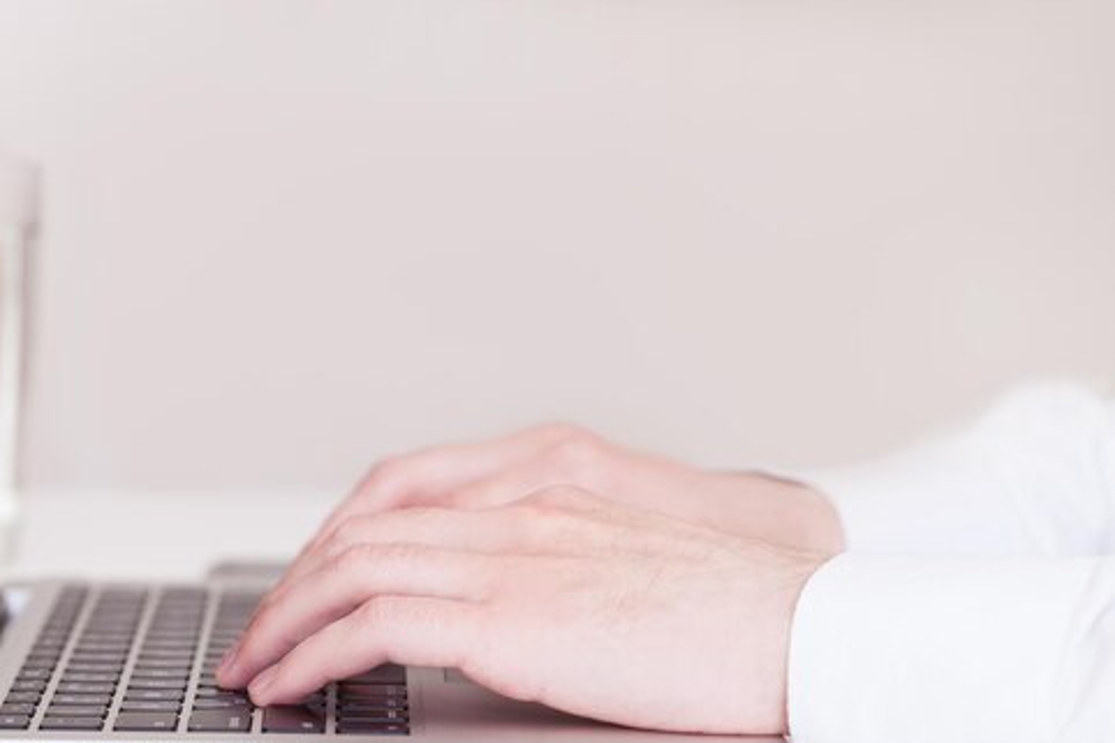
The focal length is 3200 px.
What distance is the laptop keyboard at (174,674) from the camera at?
about 841 millimeters
